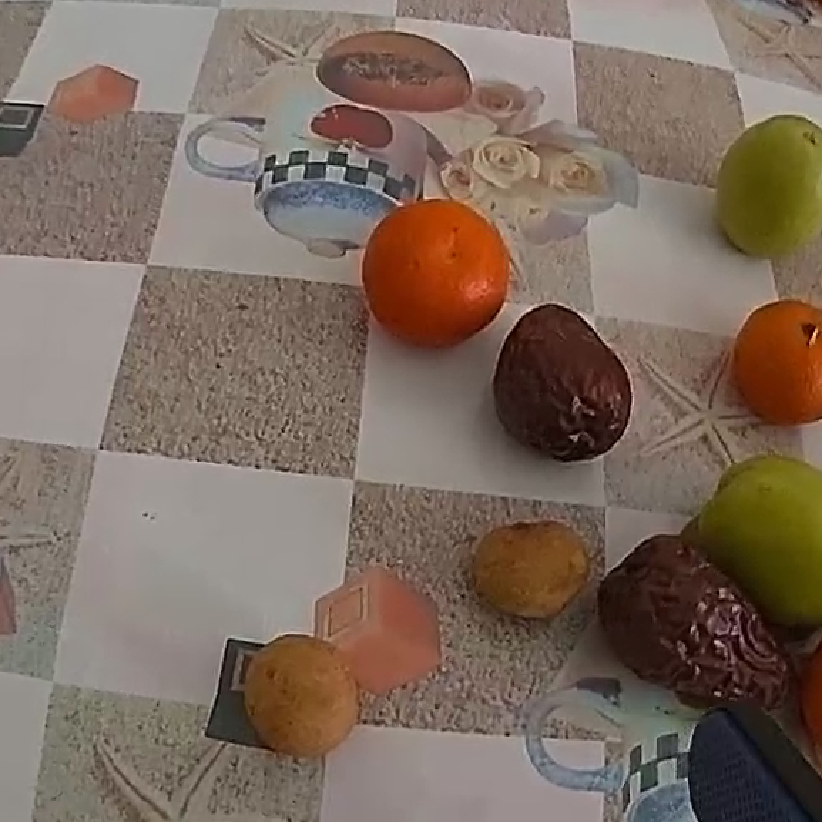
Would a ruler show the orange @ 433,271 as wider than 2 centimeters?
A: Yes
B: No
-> A
